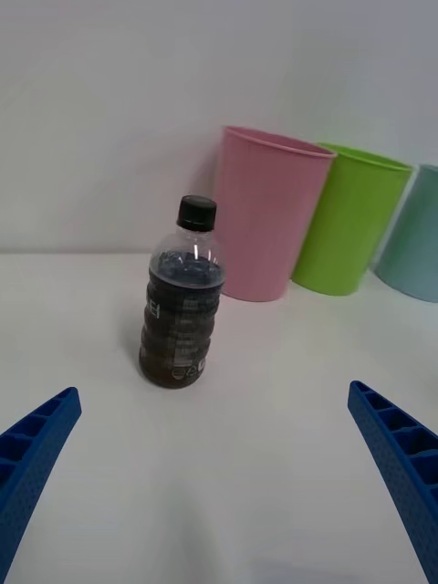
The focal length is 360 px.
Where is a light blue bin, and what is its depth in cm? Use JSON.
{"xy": [411, 237], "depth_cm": 65.6}
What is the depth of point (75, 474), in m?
0.26
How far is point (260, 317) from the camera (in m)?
0.51
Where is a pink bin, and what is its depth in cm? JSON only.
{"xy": [268, 215], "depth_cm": 47.2}
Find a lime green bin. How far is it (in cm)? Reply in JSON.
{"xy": [352, 221], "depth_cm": 55.0}
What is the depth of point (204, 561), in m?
0.23
